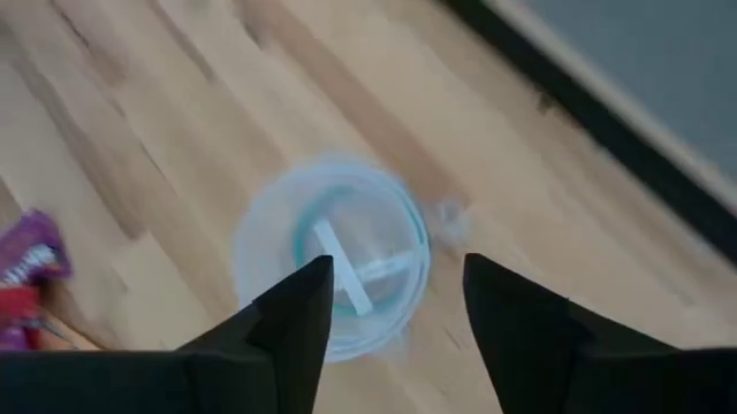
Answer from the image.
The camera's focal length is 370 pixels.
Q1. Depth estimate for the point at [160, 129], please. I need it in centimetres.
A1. 33.5 centimetres

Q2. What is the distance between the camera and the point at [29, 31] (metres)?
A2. 0.374 metres

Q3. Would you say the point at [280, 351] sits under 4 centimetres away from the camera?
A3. No

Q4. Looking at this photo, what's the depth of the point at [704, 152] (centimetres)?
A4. 26.5 centimetres

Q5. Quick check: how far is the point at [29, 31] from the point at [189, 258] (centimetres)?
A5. 29.9 centimetres

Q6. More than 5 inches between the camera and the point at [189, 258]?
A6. Yes

